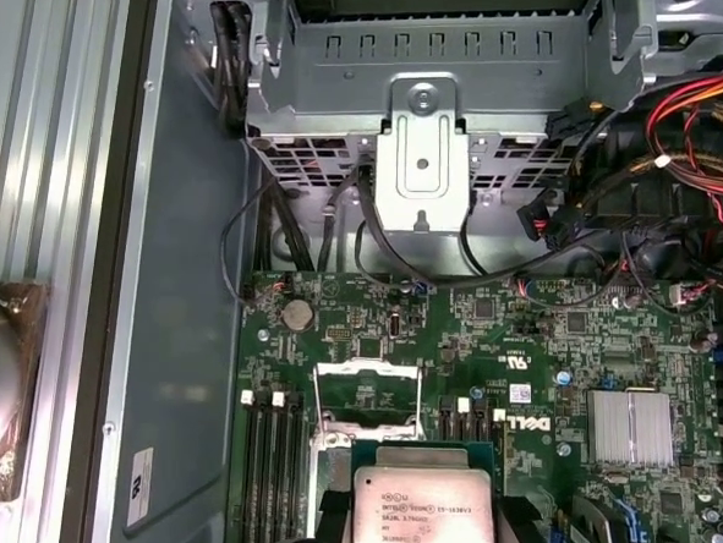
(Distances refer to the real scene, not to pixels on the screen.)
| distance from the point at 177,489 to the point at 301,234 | 180 mm |
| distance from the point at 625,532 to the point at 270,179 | 284 mm |
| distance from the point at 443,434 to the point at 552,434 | 68 mm |
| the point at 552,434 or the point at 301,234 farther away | The point at 301,234 |
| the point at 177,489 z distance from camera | 246 mm |
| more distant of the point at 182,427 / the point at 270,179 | The point at 270,179 |
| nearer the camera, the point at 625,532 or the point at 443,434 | The point at 625,532 |
